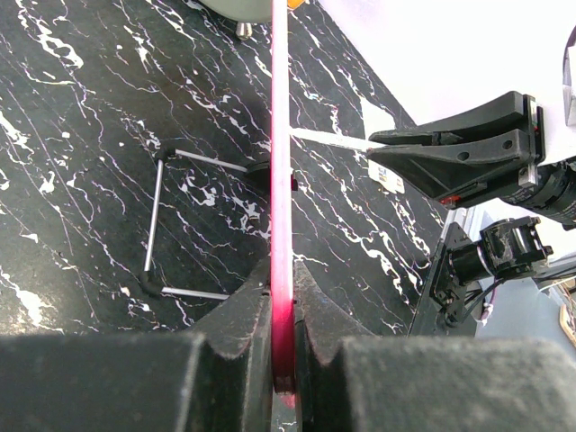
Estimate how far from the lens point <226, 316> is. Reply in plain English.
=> That's 8.7 centimetres.
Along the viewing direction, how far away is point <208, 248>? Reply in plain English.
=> It's about 39.5 centimetres away.
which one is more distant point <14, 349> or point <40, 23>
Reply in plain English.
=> It would be point <40, 23>.
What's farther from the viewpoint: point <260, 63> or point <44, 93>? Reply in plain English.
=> That would be point <260, 63>.
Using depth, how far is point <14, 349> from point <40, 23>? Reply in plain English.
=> I get 45.6 centimetres.
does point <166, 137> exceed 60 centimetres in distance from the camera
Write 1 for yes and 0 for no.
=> 0
